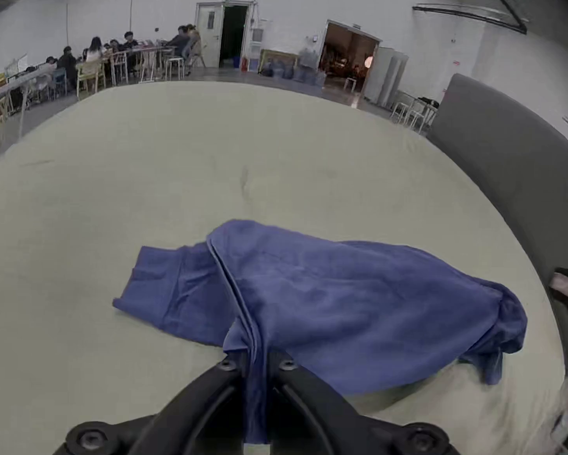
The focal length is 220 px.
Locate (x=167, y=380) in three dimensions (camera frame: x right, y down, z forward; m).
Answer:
(-0.093, 0.125, 0.135)

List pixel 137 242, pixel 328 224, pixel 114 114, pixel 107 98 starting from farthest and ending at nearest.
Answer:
pixel 107 98
pixel 114 114
pixel 328 224
pixel 137 242

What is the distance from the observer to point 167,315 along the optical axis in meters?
0.143

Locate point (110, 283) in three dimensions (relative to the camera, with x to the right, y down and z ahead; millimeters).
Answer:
(-179, 54, 177)

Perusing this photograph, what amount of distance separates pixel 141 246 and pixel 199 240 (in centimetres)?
7.0

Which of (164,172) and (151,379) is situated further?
(164,172)

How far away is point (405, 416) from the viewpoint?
0.489ft

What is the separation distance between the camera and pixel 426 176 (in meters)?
0.624

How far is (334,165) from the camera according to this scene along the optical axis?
0.467 m

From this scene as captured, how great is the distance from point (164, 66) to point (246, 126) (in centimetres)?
465.6

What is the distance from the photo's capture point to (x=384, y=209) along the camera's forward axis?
393 mm

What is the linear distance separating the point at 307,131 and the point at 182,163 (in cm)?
37.1

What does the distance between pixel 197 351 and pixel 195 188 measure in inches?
9.14

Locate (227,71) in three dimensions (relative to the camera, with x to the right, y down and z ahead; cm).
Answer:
(-133.9, -422.5, 492.8)

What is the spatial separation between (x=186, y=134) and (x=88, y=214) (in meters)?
0.288

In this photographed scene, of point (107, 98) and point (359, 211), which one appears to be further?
point (107, 98)

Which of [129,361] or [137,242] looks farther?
[137,242]

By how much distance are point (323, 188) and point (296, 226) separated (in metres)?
0.122

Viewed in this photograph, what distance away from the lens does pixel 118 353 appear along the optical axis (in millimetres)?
135

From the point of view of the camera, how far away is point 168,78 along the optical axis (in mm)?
3561

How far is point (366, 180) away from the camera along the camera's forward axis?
46.0cm

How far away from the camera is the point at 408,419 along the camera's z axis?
147 mm

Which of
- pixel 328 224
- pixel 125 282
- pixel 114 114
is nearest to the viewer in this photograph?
pixel 125 282
